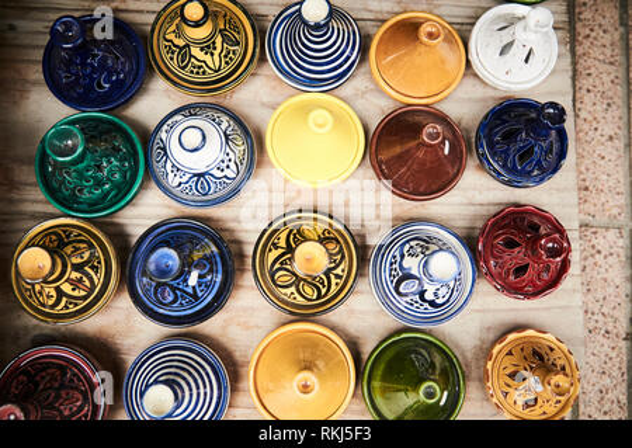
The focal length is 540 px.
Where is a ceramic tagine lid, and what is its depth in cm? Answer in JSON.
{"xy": [63, 270], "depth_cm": 52.4}
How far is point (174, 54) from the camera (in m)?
0.56
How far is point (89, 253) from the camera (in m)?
0.54
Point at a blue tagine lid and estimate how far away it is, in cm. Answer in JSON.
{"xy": [180, 273], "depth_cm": 52.6}
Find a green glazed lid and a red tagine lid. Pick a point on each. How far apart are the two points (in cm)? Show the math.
Green glazed lid: at (90, 165), depth ~ 53.9 cm
Red tagine lid: at (524, 252), depth ~ 54.7 cm
Offset across the image ~ 44.6 cm
Depth offset = 54.7 - 53.9 = 0.8 cm
Total distance = sqrt(offset across the image**2 + depth offset**2) = sqrt(44.6**2 + 0.8**2) = 44.6 cm
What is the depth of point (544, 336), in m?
0.56
